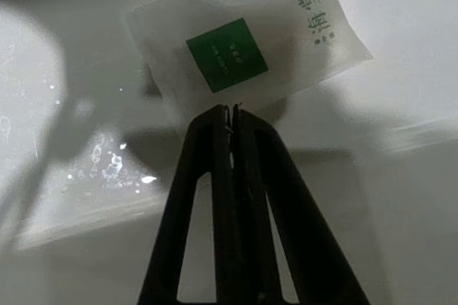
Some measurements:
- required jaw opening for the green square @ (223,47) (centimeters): 2.7
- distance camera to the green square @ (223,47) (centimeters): 25.2
